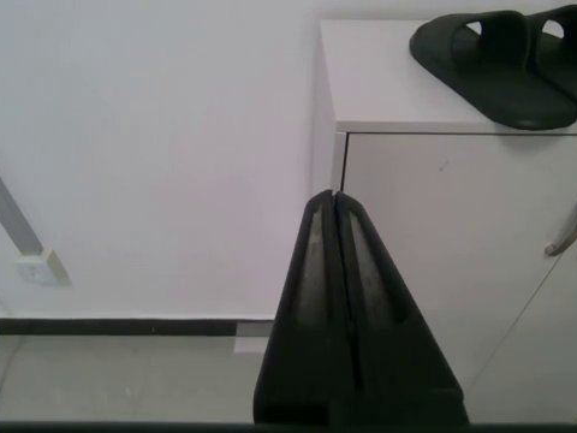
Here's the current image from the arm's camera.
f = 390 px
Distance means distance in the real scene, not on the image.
A straight line from pixel (118, 292) to pixel (96, 295) would be 0.05 m long.
The camera's distance to pixel (372, 200) comes out to 0.32 m.
Relative to pixel (136, 52), pixel (43, 264) is further back by 0.22 m.
Going straight from pixel (136, 52) to pixel (231, 333) covers 0.62 m.
